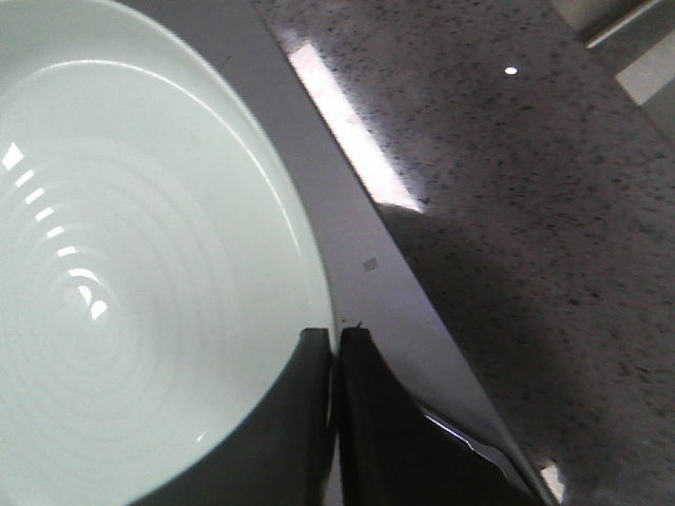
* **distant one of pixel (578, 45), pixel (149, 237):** pixel (578, 45)
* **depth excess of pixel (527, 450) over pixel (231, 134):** 0.08m
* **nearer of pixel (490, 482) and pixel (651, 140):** pixel (490, 482)
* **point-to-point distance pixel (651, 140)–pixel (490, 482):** 0.20m
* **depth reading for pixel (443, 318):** 0.23m
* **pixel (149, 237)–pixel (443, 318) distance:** 0.14m
